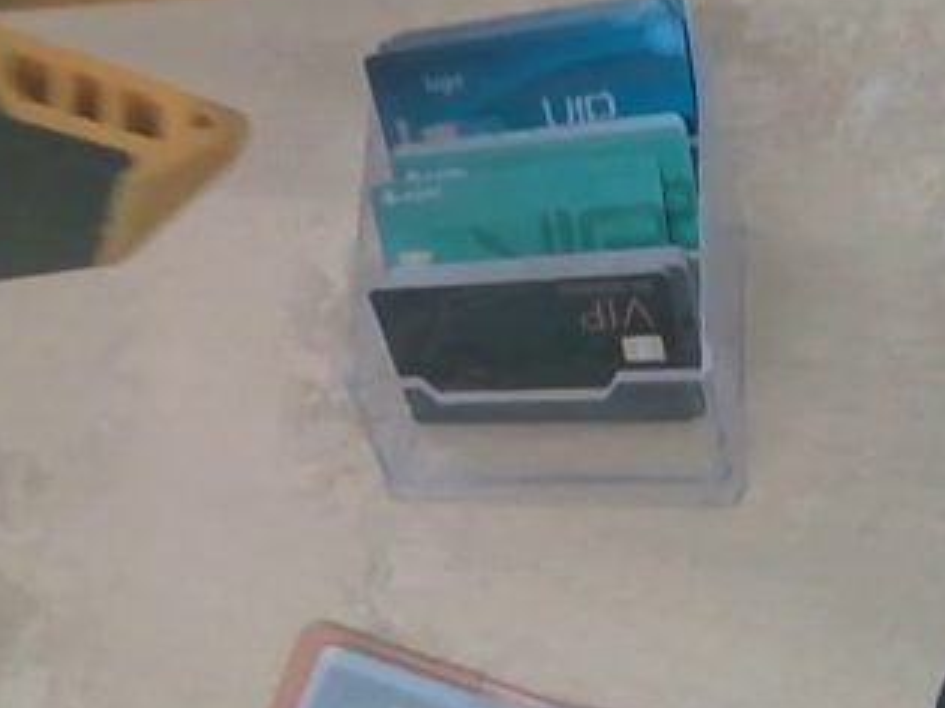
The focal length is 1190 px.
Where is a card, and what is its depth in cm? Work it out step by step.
Pixel: (604, 61)
Edge pixels: (370, 78), (691, 62)
Span in the image = sqrt((691 - 370)^2 + (78 - 62)^2) = 321 px
Physical span ≈ 9.5 cm
Depth = focal length * physical span / span in the image = 1190 * 9.5 / 321 = 35.2 cm
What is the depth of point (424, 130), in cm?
36.5
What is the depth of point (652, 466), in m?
0.34
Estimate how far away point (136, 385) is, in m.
0.43
